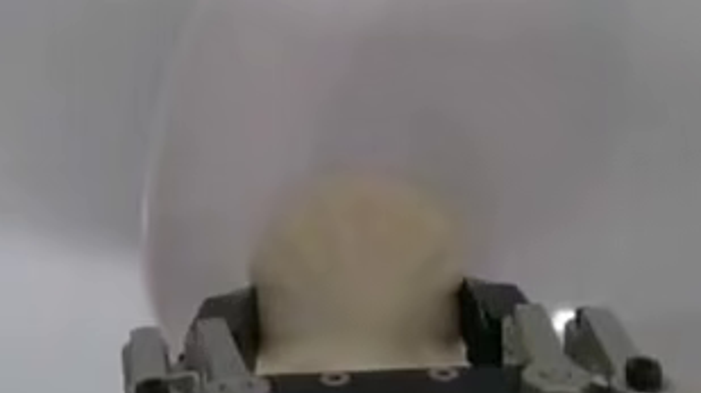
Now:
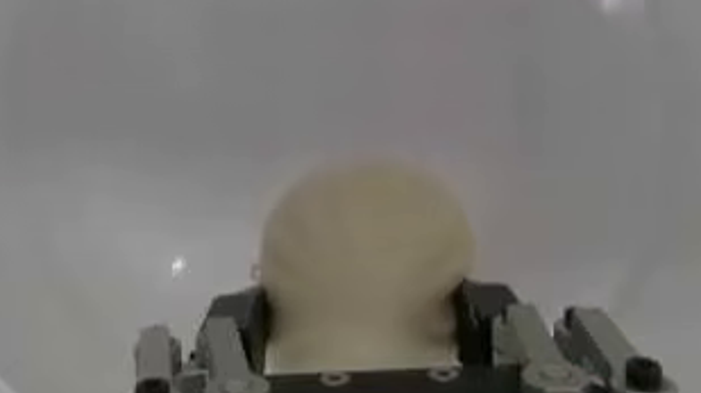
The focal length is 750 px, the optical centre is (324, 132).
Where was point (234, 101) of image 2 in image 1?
[565, 205]
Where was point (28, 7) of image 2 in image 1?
[312, 66]
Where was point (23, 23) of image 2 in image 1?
[304, 86]
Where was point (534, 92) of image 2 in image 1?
out of view
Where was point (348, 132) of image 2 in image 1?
out of view
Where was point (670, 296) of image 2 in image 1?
out of view
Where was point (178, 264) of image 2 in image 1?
out of view
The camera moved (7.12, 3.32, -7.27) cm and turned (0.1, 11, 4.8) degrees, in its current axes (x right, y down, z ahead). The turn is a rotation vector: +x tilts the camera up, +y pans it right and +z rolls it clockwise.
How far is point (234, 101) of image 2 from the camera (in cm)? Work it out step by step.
Match in image 1: (565, 205)
Lens distortion: small
Corrected for the turn = (565, 205) rotated by (-0.1, -11, -4.8) degrees = (419, 190)
Parallax in x = 419 - 234 = 185 px
Pixels from centre = 419 - 324 = 95 px
Depth = (focal length · move right - pixels from centre · move ahead) / parallax = (750 · 7.12 - 95 · (-7.27)) / 185 = (5340 - (-690.65)) / 185 = 6030.65 / 185 = 32.6 cm
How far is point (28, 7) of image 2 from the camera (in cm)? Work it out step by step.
Match in image 1: (312, 66)
Lens distortion: small
Corrected for the turn = (312, 66) rotated by (-0.1, -11, -4.8) degrees = (160, 73)
Parallax in x = 160 - 28 = 132 px
Pixels from centre = 160 - 324 = -164 px
Depth = (focal length · move right - pixels from centre · move ahead) / parallax = (750 · 7.12 - (-164) · (-7.27)) / 132 = (5340 - 1192.28) / 132 = 4147.72 / 132 = 31.4 cm
